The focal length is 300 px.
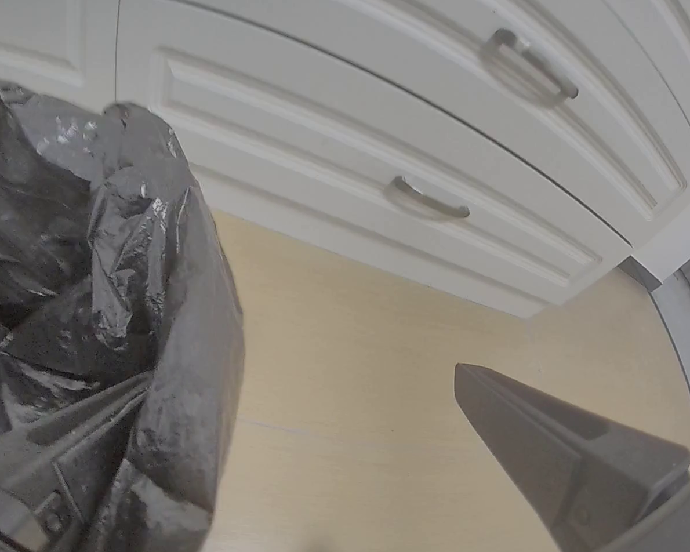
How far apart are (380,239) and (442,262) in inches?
4.41

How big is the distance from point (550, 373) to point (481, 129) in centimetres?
53.5

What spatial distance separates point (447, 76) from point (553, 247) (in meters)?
0.321

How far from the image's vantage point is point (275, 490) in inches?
10.57

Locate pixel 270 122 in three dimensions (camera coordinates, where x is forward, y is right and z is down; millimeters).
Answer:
(285, -78, -162)

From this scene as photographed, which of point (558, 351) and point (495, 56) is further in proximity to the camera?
point (558, 351)

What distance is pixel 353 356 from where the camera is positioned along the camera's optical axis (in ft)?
1.280

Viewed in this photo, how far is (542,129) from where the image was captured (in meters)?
0.273

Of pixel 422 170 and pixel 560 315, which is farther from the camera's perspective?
pixel 560 315

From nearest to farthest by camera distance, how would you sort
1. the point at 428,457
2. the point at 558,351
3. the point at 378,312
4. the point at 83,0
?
1. the point at 83,0
2. the point at 428,457
3. the point at 378,312
4. the point at 558,351

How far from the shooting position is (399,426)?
0.366 m

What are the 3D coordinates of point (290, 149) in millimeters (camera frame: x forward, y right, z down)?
(312, -59, -141)

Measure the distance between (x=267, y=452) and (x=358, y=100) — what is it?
367 mm

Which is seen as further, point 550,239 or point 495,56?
point 550,239

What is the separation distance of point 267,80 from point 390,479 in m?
0.453

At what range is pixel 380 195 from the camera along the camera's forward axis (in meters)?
0.360

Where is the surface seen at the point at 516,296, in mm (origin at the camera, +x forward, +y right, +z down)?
(534, 320, 46)

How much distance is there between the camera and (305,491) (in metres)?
0.281

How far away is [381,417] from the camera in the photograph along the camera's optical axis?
14.31 inches

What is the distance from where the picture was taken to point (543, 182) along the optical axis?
327mm

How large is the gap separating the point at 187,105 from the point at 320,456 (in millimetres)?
410

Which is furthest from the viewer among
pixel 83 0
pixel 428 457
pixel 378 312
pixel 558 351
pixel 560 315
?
pixel 560 315

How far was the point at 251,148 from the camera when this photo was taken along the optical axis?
31.2 cm
